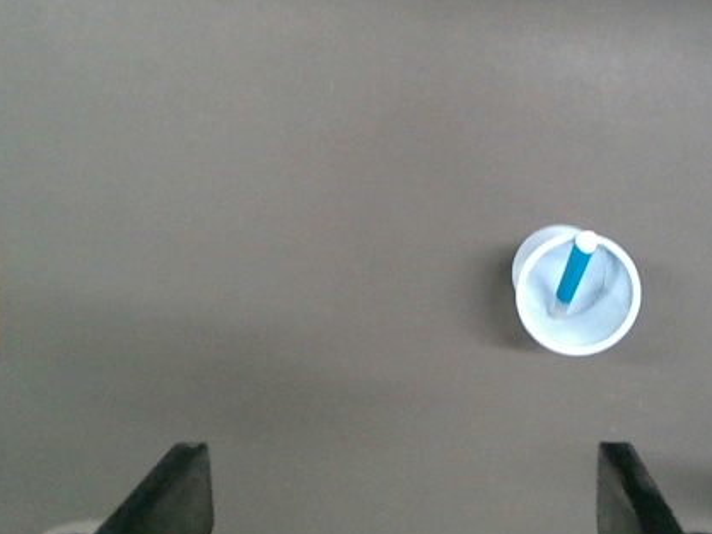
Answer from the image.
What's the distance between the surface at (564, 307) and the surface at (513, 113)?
The distance is about 17.0 centimeters.
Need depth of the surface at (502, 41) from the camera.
Roughly 53.6 centimeters from the viewpoint.
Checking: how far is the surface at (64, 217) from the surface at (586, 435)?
Looks like 50.5 centimeters.
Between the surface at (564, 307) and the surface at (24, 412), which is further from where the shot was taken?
That's the surface at (24, 412).
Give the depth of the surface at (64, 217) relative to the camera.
It's 61.7 centimeters away.
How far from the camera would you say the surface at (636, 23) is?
About 51.8 centimeters from the camera.
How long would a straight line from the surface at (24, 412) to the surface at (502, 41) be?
Around 54.7 centimeters, point to point.
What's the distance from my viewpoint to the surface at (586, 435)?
Roughly 58.0 centimeters.
